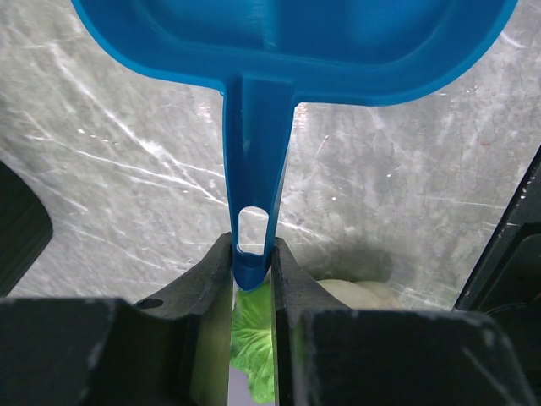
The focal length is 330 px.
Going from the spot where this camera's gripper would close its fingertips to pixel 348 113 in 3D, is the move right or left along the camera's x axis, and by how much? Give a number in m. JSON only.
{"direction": "right", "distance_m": 0.055}

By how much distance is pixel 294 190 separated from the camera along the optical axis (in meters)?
0.258

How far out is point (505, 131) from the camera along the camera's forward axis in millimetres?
191

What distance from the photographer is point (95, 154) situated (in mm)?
280

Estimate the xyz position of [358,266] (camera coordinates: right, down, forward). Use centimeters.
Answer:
(8.1, 5.5, 30.1)

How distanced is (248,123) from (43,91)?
217 millimetres

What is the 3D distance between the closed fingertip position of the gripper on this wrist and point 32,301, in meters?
0.116

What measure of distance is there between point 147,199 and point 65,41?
0.137 metres

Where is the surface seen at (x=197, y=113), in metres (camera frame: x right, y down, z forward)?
(-0.050, -0.064, 0.230)

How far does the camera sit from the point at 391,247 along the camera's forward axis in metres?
0.276

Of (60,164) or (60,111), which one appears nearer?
(60,111)

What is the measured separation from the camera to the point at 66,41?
21.5cm

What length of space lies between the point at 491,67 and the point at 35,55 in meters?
0.287

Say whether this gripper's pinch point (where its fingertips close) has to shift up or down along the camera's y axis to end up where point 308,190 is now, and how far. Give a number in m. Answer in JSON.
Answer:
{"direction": "up", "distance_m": 0.029}

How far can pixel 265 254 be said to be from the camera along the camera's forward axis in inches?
4.92

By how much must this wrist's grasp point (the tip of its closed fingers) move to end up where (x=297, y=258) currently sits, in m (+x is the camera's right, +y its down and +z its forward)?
(0.033, 0.032, 0.163)

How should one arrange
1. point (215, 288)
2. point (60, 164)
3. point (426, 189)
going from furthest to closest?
point (60, 164) → point (426, 189) → point (215, 288)

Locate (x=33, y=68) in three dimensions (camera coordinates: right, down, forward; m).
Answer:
(-0.170, -0.099, 0.235)

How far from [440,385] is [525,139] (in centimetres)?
21.6

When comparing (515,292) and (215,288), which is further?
(515,292)

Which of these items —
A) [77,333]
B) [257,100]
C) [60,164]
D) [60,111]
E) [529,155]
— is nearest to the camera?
[77,333]

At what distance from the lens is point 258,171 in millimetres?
121

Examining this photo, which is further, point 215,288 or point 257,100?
point 257,100

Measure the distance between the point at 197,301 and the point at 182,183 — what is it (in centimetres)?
21.4

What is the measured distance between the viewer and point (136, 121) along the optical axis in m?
0.247

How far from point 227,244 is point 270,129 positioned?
46 mm

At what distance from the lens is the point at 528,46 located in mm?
161
